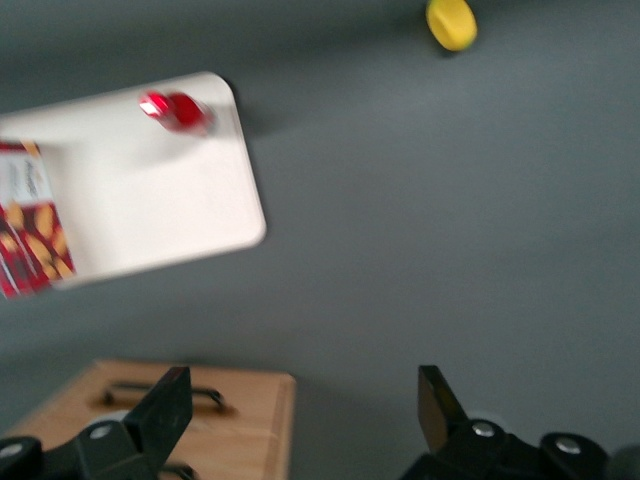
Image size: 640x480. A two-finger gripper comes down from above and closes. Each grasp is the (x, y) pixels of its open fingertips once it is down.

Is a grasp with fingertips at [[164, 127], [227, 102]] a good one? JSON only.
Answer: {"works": false, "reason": "slips"}

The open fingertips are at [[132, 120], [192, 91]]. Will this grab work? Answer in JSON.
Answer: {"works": true}

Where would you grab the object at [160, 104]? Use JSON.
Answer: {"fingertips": [[156, 75], [178, 143]]}

